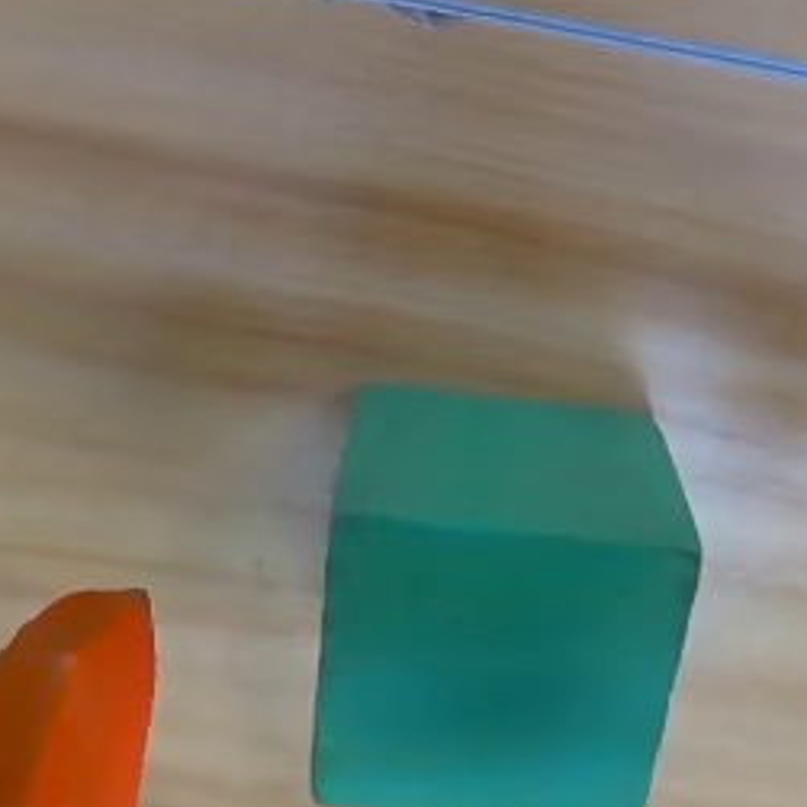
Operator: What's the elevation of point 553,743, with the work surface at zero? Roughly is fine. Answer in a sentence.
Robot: It's 4 centimeters up.
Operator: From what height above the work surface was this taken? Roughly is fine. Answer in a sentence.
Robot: The camera is at 16 centimeters.
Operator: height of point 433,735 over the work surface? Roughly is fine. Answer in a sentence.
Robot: Its height is 4 centimeters.
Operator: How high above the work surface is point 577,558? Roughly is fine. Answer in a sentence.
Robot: It's 4 centimeters up.
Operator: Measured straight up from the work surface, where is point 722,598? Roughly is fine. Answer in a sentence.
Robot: Its height is 0 centimeters.
